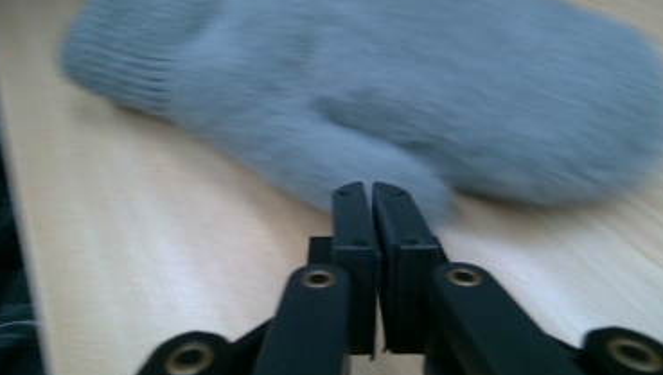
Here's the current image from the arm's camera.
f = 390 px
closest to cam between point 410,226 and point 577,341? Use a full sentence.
Between point 410,226 and point 577,341, the one that comes first in depth is point 410,226.
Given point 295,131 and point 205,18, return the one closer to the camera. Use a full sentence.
Of point 295,131 and point 205,18, the camera is closer to point 295,131.
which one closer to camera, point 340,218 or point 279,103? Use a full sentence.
Out of point 340,218 and point 279,103, closest to the camera is point 340,218.
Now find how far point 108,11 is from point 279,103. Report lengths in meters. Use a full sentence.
Taking depth into account, point 279,103 and point 108,11 are 0.096 metres apart.
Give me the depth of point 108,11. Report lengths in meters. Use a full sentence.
The camera sees point 108,11 at a depth of 0.167 metres.
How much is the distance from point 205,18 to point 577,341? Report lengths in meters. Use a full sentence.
A string stretched from point 205,18 to point 577,341 would measure 0.172 metres.
